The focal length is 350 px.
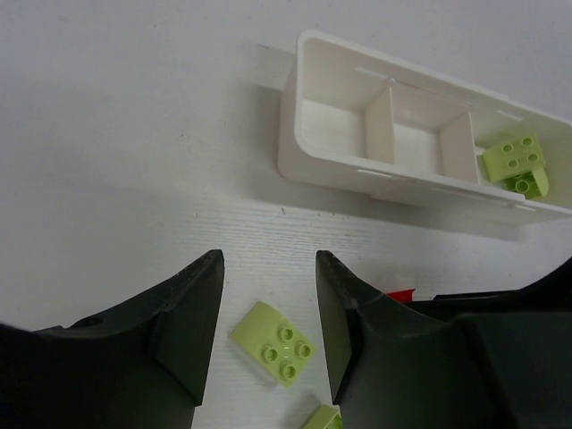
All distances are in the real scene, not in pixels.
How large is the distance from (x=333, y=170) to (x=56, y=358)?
8.27 inches

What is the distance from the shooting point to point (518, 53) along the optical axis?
446 millimetres

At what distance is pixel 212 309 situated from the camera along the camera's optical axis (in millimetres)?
126

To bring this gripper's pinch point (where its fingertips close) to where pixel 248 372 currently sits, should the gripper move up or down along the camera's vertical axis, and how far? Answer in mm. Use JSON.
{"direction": "down", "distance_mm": 84}

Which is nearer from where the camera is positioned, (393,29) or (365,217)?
(365,217)

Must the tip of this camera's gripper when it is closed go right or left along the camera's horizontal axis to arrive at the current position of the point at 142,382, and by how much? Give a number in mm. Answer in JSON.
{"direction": "left", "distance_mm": 22}

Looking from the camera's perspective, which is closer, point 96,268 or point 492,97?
point 96,268

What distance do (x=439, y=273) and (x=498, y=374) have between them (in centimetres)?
30.0

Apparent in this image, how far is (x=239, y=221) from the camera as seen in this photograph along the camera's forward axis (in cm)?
25.4

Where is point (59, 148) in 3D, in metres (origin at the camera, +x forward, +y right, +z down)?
(0.223, -0.148, -0.046)

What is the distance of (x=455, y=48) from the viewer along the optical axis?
15.73 inches

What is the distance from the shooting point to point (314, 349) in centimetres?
22.9

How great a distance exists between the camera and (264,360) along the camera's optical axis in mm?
216

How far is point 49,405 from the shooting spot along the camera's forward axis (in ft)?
0.15

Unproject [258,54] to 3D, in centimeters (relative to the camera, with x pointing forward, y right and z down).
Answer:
(29.8, -2.5, -14.2)

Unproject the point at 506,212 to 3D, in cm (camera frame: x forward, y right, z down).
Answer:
(30.9, 19.5, -0.7)

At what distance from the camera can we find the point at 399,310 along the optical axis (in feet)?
0.27

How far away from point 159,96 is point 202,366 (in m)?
0.21

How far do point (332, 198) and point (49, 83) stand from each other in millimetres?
216

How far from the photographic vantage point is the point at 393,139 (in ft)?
0.88

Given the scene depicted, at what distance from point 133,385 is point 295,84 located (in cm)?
21.1

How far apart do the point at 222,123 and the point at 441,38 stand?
0.29 meters

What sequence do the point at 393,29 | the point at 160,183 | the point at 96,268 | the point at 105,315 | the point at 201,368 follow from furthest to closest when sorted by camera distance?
the point at 393,29, the point at 160,183, the point at 96,268, the point at 201,368, the point at 105,315

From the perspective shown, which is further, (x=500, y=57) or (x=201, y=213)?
(x=500, y=57)

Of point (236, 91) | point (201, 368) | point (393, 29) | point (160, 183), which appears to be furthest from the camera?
point (393, 29)

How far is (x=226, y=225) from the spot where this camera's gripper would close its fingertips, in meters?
0.11

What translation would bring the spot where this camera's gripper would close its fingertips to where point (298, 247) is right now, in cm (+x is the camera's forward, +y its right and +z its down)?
(11.6, 1.4, 0.5)
